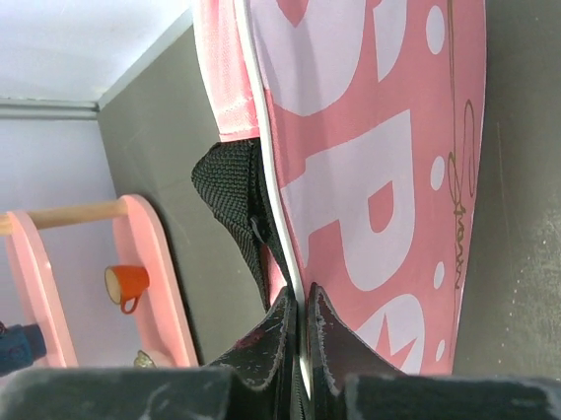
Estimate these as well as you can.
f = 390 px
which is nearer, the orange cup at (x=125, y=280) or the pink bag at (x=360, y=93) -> Pretty sure it's the pink bag.
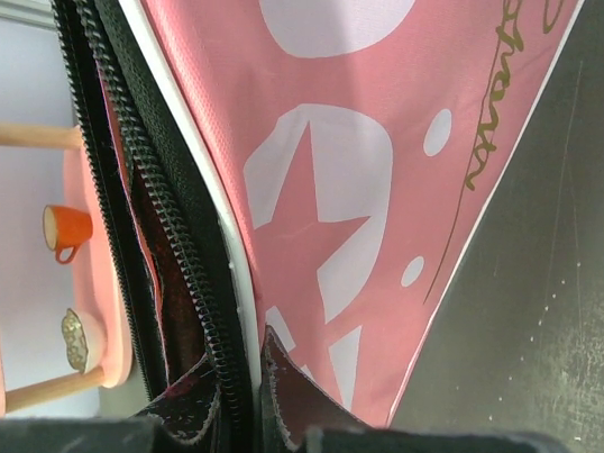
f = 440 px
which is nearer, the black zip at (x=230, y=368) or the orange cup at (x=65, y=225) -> Pretty sure it's the black zip.
